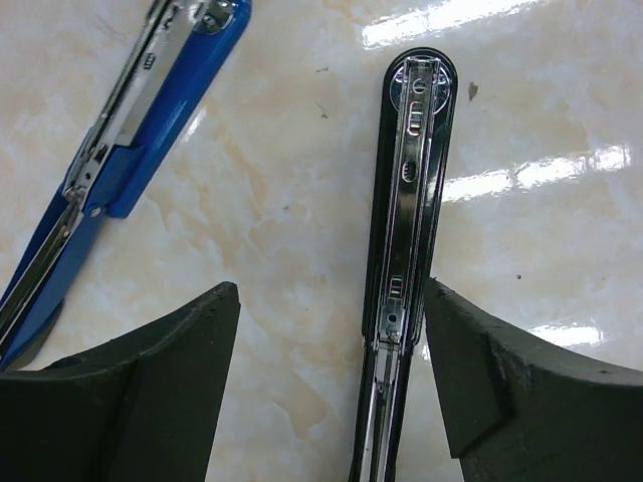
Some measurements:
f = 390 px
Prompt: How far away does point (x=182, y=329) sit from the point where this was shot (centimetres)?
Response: 9.7 centimetres

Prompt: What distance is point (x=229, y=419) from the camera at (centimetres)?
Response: 24.7 centimetres

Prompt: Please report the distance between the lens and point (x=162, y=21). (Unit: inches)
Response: 7.5 inches

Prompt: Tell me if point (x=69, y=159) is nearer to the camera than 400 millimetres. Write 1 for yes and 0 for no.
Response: 1

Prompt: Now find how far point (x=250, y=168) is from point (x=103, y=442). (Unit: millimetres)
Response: 174 millimetres

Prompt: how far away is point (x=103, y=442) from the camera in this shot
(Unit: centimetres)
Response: 6.5 centimetres

